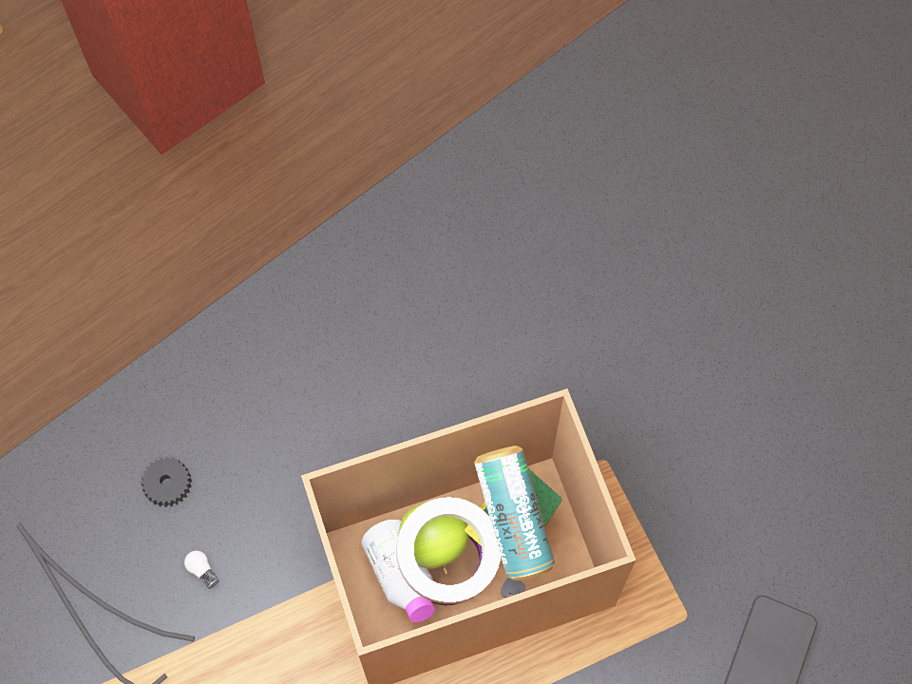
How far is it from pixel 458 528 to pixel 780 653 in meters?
0.408

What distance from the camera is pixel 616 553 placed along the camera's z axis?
1.585 m

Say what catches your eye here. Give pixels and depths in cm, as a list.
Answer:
- can (514, 513): 153.7 cm

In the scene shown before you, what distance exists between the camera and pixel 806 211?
1.927 metres

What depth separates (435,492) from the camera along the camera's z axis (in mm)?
1761

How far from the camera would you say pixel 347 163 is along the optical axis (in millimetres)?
2790

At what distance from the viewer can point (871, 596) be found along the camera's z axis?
1.734 meters

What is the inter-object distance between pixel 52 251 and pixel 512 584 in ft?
4.442

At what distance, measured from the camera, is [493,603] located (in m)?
1.509

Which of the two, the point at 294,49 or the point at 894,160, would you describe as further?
the point at 294,49

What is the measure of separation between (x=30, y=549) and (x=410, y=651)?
50.4cm

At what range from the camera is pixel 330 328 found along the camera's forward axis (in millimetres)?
1865

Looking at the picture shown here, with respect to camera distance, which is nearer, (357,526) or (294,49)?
(357,526)

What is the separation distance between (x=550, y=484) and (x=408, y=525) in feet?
0.881

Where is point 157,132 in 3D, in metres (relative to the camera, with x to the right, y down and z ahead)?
(-0.550, -0.386, 2.726)

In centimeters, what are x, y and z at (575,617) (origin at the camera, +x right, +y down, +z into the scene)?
(13.7, 31.7, 170.4)

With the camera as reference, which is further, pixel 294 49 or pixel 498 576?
pixel 294 49

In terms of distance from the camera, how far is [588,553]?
1.751 metres
